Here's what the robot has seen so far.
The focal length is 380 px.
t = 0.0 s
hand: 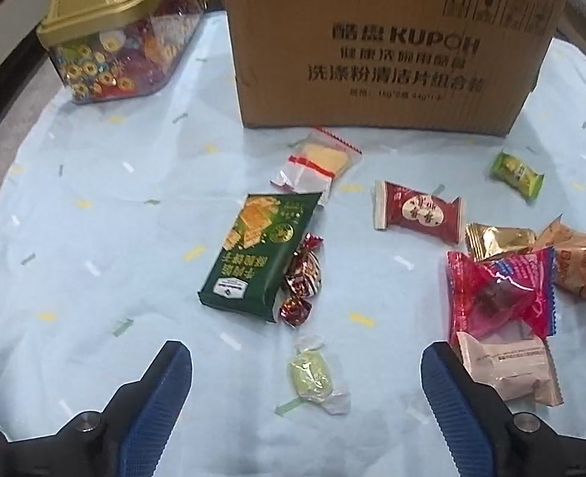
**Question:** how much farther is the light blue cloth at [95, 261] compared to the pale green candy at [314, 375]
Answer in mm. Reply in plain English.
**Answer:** Estimated 45 mm.

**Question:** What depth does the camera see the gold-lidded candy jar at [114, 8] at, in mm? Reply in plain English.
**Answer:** Its depth is about 253 mm.

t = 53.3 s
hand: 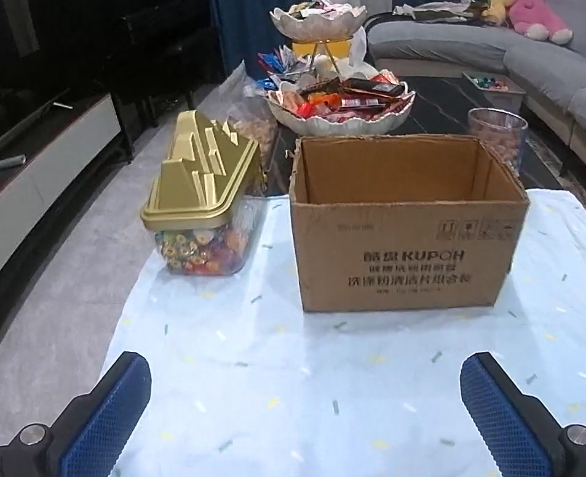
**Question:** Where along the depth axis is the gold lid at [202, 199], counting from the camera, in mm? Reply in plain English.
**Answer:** 440 mm from the camera.

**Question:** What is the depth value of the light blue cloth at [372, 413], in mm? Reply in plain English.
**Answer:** Roughly 328 mm from the viewpoint.

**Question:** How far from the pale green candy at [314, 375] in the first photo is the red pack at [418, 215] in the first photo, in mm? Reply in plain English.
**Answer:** They're about 117 mm apart.

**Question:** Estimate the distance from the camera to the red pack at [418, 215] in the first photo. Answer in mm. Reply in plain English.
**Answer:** Close to 230 mm.

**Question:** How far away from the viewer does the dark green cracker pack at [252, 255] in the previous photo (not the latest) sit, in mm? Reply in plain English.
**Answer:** Roughly 216 mm from the viewpoint.

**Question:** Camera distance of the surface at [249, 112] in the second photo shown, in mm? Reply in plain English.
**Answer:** Depth: 703 mm.

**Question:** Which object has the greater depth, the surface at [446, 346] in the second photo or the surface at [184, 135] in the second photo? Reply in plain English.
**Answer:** Probably the surface at [184, 135] in the second photo.

